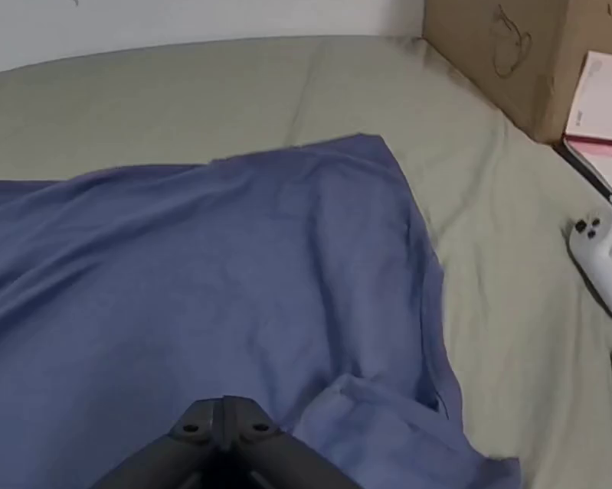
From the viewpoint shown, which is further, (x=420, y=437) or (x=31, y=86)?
(x=31, y=86)

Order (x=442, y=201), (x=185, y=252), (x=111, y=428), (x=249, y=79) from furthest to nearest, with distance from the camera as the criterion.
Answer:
(x=249, y=79), (x=442, y=201), (x=185, y=252), (x=111, y=428)

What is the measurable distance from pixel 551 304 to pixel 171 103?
2.050 ft

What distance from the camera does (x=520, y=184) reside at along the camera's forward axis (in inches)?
20.43

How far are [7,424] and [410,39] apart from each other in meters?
1.151

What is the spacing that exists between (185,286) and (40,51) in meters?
1.031

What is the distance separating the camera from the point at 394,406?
272 mm

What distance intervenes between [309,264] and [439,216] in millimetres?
161

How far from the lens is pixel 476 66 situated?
2.632 ft

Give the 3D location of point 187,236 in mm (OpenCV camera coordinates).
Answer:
(-118, -8, 423)

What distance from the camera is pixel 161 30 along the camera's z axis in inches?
39.08

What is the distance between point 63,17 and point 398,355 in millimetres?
1147

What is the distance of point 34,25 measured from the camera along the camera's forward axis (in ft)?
2.997

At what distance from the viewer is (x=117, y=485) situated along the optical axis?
6.7 cm

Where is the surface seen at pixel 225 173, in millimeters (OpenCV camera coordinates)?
(-88, -79, 473)

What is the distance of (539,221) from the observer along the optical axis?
46.6 centimetres

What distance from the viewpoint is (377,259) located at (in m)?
0.383

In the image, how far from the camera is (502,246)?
0.429m

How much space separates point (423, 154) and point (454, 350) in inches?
12.17

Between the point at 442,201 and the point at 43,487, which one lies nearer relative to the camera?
the point at 43,487

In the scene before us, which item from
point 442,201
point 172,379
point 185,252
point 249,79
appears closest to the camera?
point 172,379

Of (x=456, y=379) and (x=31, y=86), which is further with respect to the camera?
(x=31, y=86)

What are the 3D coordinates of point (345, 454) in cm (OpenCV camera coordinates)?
(2.7, 12.5, 24.3)
